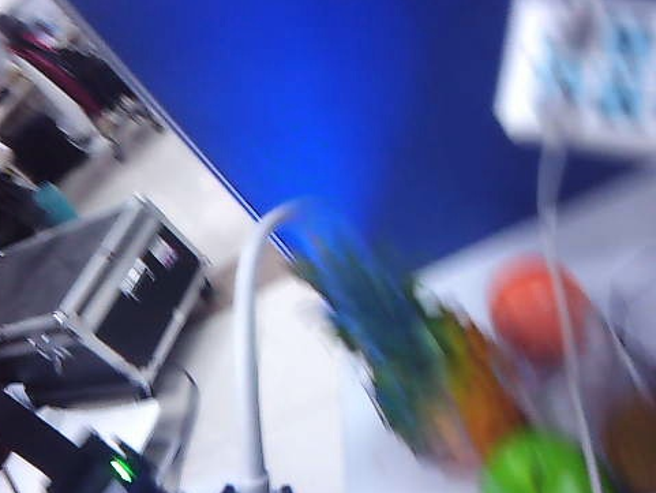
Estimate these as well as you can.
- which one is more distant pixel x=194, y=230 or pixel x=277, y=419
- pixel x=194, y=230
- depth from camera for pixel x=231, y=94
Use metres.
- about 0.52 metres
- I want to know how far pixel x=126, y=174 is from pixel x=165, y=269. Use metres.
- about 1.96 metres
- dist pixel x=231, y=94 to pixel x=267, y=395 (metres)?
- about 1.33 metres
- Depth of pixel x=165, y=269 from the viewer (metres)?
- about 2.18 metres
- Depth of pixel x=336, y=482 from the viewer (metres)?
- about 1.40 metres
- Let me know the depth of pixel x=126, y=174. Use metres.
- about 3.93 metres
